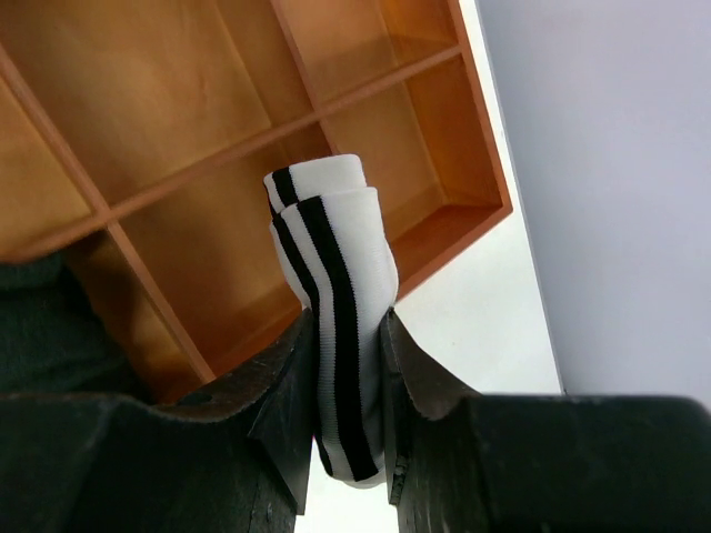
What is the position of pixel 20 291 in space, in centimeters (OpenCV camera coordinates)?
(-9.7, 0.8, 12.1)

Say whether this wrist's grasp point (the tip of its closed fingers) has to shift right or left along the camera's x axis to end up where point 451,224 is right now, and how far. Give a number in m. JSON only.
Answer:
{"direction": "right", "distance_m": 0.052}

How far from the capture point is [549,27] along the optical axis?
27.5cm

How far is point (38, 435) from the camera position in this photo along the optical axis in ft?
0.107

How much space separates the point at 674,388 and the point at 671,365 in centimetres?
2.2

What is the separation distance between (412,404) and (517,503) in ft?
0.132

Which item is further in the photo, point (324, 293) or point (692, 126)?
point (692, 126)

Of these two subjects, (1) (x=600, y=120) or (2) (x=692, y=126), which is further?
(1) (x=600, y=120)

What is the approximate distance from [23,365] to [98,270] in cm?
5.1

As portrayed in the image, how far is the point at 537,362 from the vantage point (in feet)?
1.166

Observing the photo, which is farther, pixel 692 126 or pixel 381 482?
pixel 692 126

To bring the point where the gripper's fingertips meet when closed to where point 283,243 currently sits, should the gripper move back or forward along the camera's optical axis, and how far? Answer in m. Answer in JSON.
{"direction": "back", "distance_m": 0.023}

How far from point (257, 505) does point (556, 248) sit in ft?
1.125

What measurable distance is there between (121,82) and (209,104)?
0.033 m

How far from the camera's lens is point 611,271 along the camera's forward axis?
1.089ft

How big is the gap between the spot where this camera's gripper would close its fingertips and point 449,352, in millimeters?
162

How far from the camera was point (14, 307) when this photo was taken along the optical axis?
120 mm

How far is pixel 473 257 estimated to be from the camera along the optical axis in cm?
29.4

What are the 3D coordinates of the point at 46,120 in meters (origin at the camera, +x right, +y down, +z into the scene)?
(-0.105, -0.047, 0.142)

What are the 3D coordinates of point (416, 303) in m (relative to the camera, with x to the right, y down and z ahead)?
(0.032, 0.024, 0.270)

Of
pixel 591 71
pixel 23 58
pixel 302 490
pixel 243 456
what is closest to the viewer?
pixel 243 456

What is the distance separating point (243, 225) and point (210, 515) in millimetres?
155

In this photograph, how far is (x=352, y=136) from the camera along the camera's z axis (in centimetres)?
22.5

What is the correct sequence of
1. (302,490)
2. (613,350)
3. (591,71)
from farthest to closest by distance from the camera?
1. (613,350)
2. (591,71)
3. (302,490)

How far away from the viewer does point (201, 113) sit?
7.12 inches

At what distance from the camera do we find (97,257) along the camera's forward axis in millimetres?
163

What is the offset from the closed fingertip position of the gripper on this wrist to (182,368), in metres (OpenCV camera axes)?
(-0.072, 0.026, 0.036)
